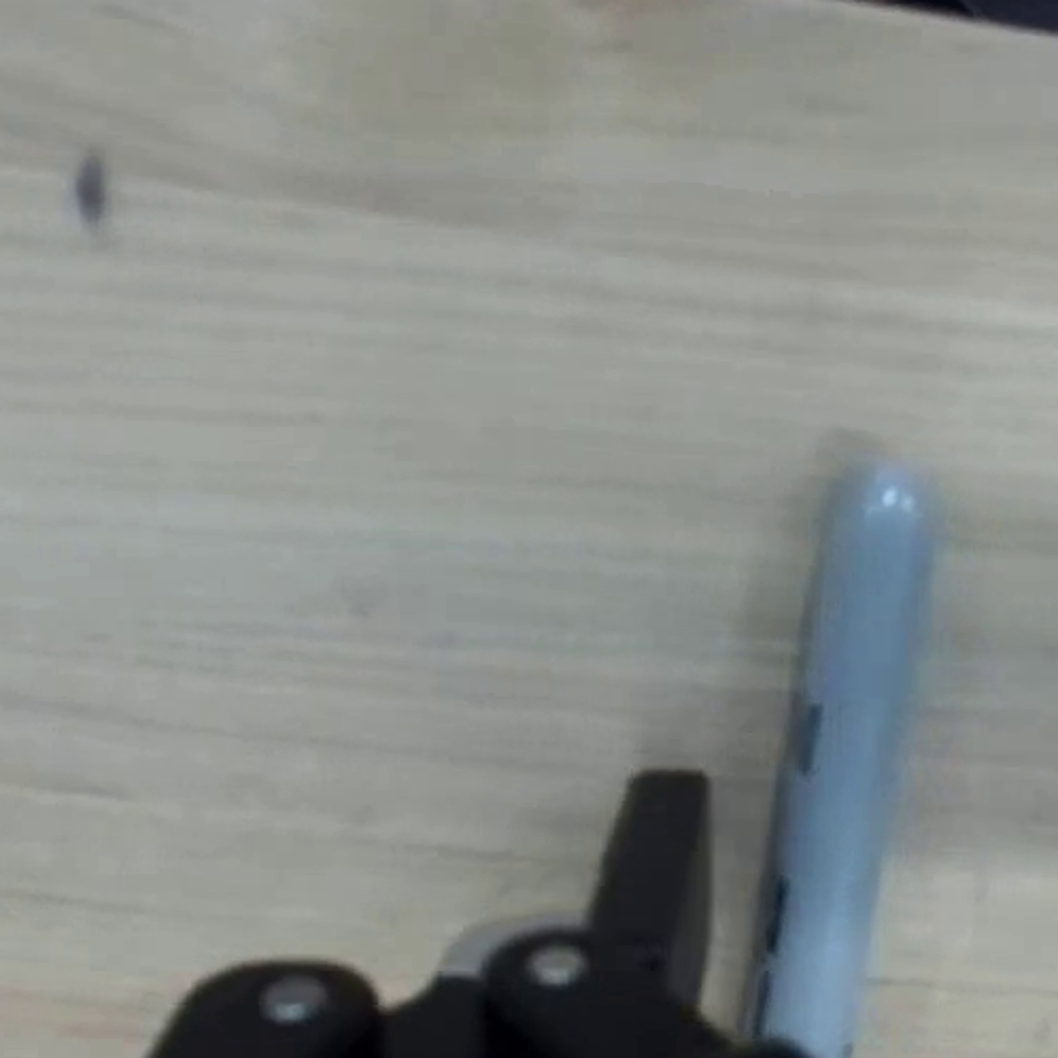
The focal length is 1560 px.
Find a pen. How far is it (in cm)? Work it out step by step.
Position in the image: (872, 583)
Endpoints: (785, 756), (900, 775)
Span in the image = √((900 − 785)² + (775 − 756)²) = 117 px
Physical span ≈ 1.2 cm
Distance = focal length × physical span / span in the image = 1560 × 1.2 / 117 = 16.0 cm
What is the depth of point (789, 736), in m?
0.161
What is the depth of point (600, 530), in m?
0.154
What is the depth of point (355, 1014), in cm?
10.9
